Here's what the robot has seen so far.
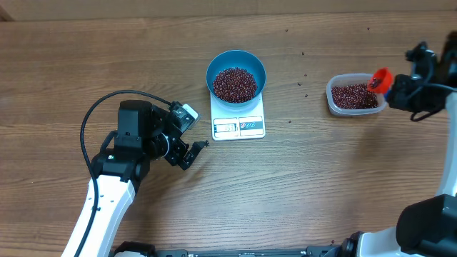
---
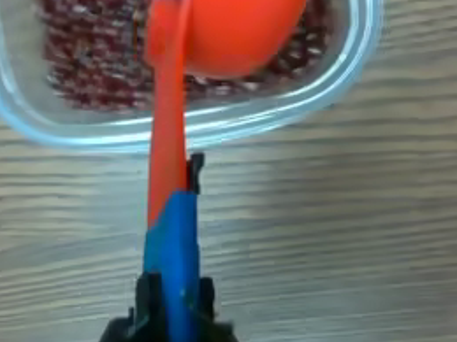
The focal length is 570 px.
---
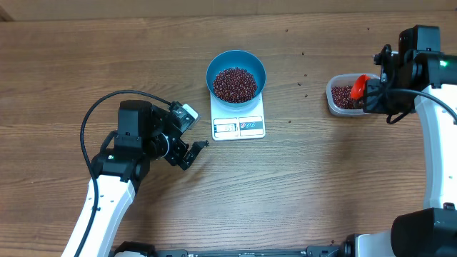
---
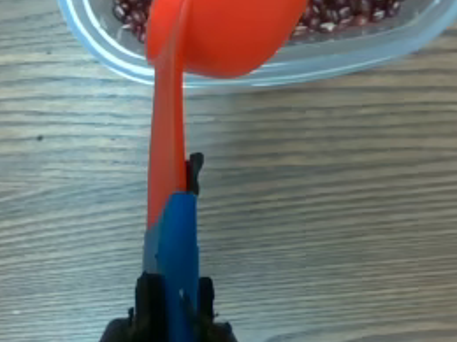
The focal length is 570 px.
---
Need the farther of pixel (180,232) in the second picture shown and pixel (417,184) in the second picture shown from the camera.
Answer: pixel (417,184) in the second picture shown
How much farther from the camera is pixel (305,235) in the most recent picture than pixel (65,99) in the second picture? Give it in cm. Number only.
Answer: 5.1
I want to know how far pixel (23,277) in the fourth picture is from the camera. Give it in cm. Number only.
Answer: 30.6
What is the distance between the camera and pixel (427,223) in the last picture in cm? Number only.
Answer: 30.8
